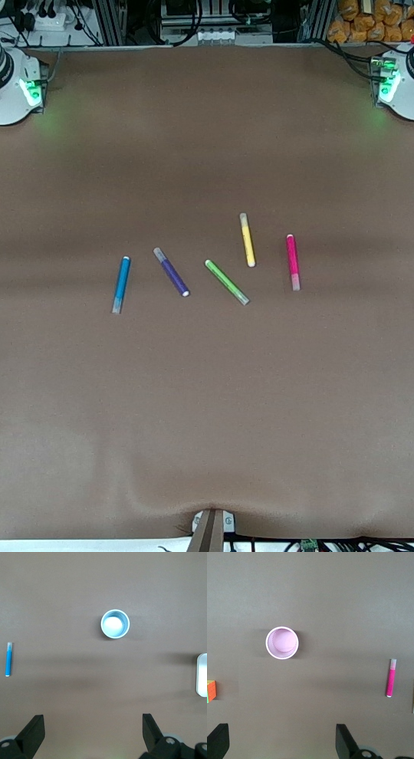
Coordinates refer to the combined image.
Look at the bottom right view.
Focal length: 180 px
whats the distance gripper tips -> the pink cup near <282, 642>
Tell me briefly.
roughly 445 millimetres
